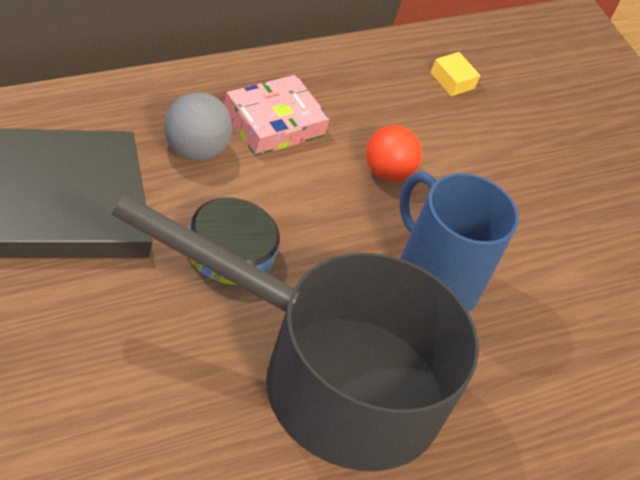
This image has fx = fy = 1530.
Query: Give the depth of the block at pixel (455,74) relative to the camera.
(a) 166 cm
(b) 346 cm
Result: (a)
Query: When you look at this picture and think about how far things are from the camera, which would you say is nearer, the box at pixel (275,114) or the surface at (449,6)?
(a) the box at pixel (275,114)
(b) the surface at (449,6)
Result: (a)
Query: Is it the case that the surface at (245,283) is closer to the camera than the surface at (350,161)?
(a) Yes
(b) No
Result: (a)
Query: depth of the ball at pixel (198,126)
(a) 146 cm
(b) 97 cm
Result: (a)
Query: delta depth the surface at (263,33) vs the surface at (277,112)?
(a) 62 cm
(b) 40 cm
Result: (a)
